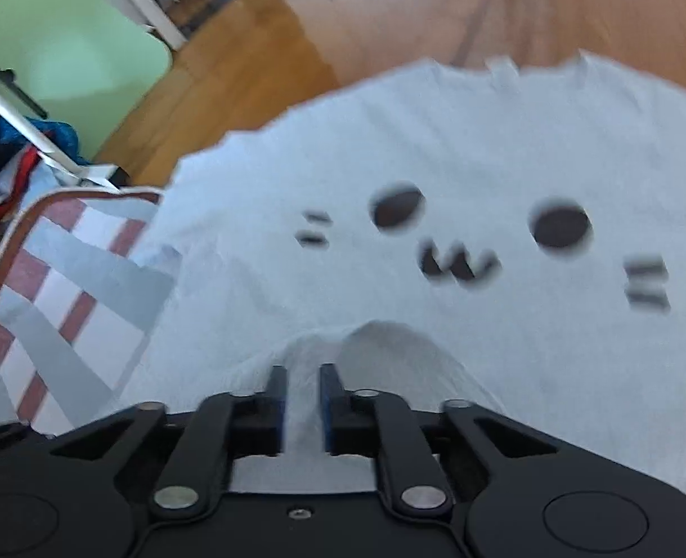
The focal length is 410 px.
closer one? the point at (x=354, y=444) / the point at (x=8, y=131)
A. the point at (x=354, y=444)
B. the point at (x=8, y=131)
A. the point at (x=354, y=444)
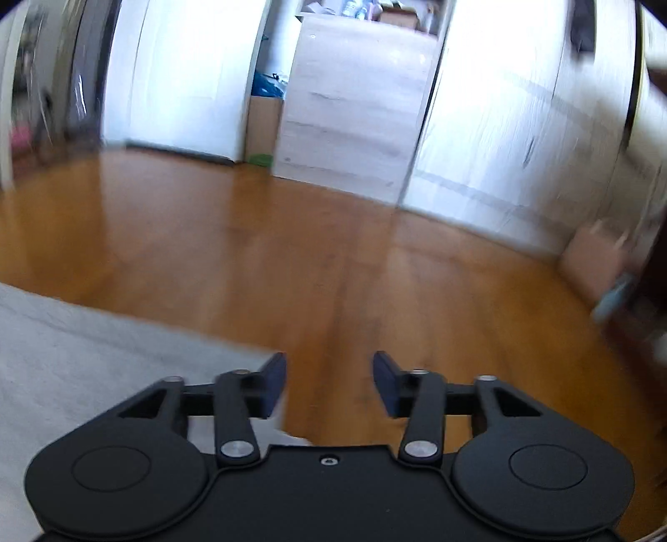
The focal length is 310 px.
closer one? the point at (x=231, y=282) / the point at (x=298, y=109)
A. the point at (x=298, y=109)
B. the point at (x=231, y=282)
B. the point at (x=231, y=282)
